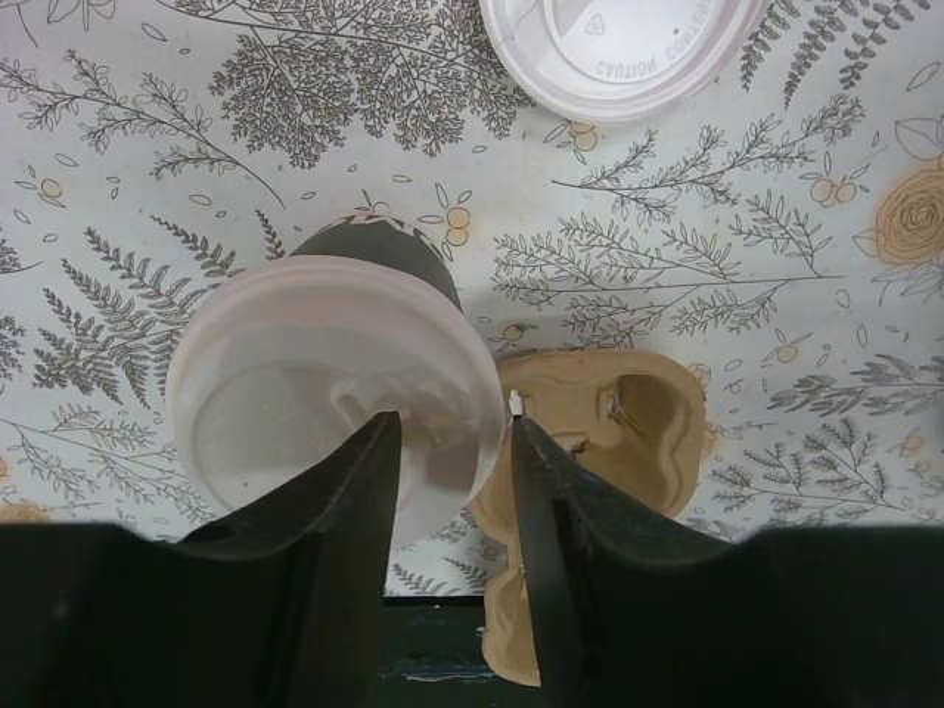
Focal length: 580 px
Query: If you had to nudge the brown pulp cup carrier out of the gripper's reach, which direction, right or left, in the camera frame would you nudge it?
(A) left (B) right
Result: B
Query: In image pixel coordinates, with x growing rightward, does the brown pulp cup carrier have a smaller x value than the white lid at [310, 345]?
(A) yes (B) no
Result: B
Query: Moving straight at a fixed speed, which of the brown pulp cup carrier or the white lid would take the camera fewer seconds to touch?
(A) the brown pulp cup carrier (B) the white lid
Result: B
Query: If the white lid were pushed a little toward the left edge of the frame, would it get farther from the centre?
(A) no (B) yes
Result: B
